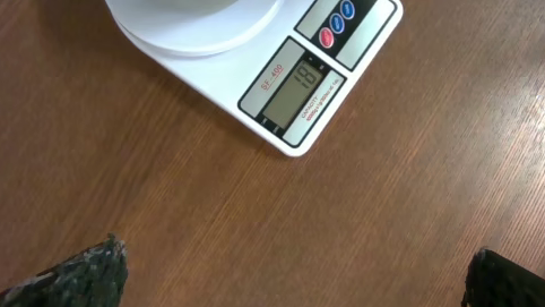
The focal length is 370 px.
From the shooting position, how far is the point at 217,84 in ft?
0.908

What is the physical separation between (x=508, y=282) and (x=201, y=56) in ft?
0.801

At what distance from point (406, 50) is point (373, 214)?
136 mm

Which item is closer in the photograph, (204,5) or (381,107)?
(204,5)

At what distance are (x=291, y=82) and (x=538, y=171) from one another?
209mm

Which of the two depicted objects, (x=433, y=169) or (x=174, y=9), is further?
(x=433, y=169)

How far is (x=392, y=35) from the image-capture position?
0.965 ft

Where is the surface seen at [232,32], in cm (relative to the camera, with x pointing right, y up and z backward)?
(-2.9, 8.8, -26.7)

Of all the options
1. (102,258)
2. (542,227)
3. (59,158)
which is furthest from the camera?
(59,158)

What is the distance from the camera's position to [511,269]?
0.258 ft

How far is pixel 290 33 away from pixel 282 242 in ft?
0.525

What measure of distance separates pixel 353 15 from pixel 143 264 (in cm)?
25.0

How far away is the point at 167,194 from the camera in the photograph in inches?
11.57

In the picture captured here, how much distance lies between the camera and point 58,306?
0.074m

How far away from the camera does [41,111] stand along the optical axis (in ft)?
1.017

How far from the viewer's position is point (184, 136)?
0.298 meters

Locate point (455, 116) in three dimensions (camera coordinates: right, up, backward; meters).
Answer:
(0.147, 0.030, -0.283)

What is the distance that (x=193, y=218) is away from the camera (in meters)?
0.290

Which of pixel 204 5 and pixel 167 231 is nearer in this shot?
pixel 204 5

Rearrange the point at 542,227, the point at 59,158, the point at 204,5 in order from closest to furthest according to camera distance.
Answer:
1. the point at 204,5
2. the point at 542,227
3. the point at 59,158

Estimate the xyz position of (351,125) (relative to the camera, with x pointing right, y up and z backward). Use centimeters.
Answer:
(6.3, 2.3, -28.9)

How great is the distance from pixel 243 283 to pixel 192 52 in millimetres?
174

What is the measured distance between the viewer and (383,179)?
0.926 feet
